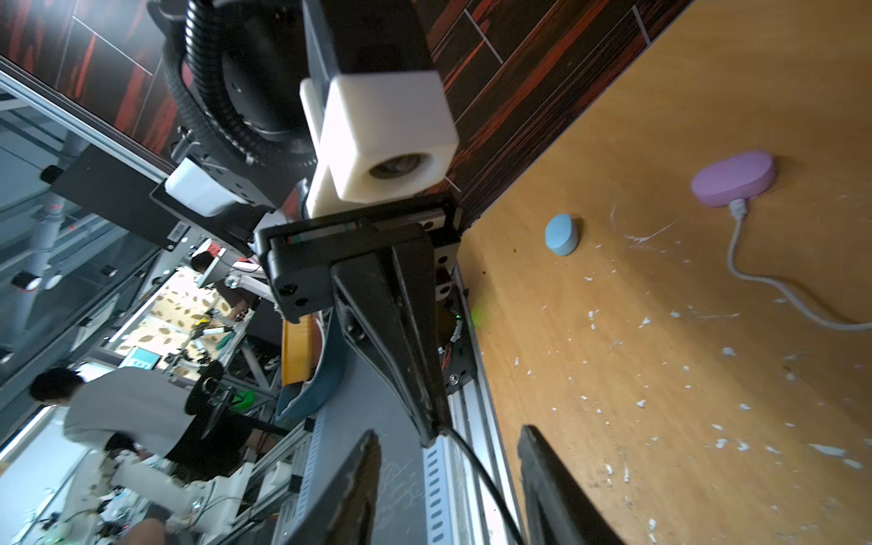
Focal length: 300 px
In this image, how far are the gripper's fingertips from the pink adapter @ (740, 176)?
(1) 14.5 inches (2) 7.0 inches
1

